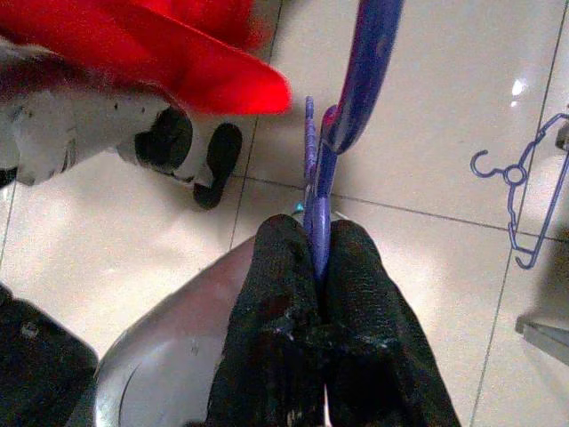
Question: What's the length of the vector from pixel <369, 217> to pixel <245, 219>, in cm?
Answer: 24.9

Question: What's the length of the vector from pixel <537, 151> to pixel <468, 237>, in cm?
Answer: 19.6

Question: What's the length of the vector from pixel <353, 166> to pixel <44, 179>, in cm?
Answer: 51.7

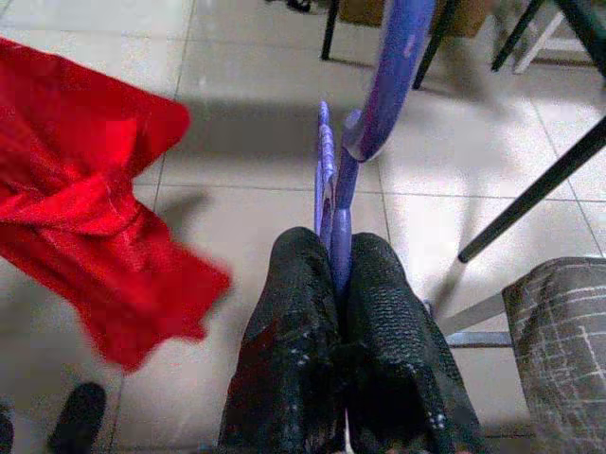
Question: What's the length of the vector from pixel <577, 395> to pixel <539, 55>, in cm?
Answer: 121.6

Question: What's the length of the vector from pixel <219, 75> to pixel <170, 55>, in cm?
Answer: 15.9

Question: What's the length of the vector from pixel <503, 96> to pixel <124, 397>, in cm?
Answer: 122.1

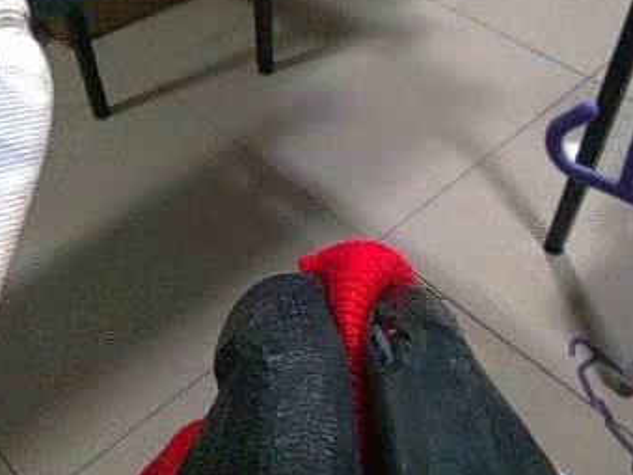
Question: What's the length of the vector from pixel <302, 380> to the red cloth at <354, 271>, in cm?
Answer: 2.4

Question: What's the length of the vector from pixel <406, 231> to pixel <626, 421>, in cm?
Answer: 35.1

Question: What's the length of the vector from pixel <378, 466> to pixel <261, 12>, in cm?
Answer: 115.5

